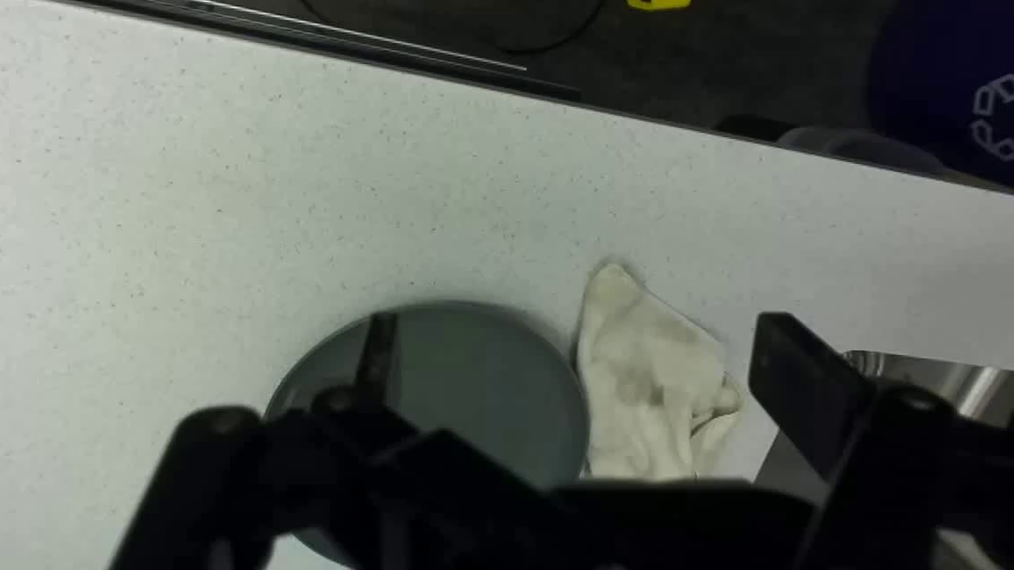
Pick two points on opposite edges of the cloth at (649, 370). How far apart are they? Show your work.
Real size: about 11.1 cm
Endpoints: (581, 378), (722, 363)
Size in pixels = sqrt((722 - 581)^2 + (378 - 363)^2) = 142 px
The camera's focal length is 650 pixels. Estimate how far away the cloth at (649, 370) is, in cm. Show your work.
Depth = focal length * real size / size in pixels = 650 * 11.1 / 142 = 50.8 cm
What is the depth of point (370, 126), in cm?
43.3
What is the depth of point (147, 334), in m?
0.47
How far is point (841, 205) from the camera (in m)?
0.50
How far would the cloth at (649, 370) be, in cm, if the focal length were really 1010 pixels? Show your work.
Depth = focal length * real size / size in pixels = 1010 * 11.1 / 142 = 79.0 cm
